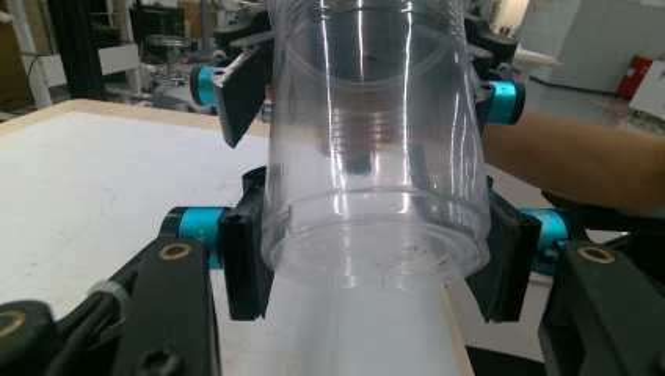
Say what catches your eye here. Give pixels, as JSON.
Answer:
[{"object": "clear cup", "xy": [369, 195]}]

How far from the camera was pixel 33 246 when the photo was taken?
0.263m

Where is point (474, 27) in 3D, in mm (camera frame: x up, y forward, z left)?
(76, 161, -67)

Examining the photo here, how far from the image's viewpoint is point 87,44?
1.120 metres

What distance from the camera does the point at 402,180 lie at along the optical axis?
0.074m

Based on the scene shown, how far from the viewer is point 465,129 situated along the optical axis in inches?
3.28

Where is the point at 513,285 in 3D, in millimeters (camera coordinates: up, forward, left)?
(-23, 81, -43)

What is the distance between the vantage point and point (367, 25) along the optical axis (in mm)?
83

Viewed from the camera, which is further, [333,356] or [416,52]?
[333,356]

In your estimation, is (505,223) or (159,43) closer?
(505,223)

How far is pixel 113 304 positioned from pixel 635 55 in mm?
5780

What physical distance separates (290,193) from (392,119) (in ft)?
0.095

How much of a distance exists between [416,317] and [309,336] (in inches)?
3.23

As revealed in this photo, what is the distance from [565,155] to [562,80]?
5.079 meters

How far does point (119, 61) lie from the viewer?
88.12 inches

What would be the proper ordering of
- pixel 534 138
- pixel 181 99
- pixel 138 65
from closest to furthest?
pixel 534 138 → pixel 181 99 → pixel 138 65

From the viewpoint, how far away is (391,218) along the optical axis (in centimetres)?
7.1

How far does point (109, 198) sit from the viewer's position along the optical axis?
1.088 feet
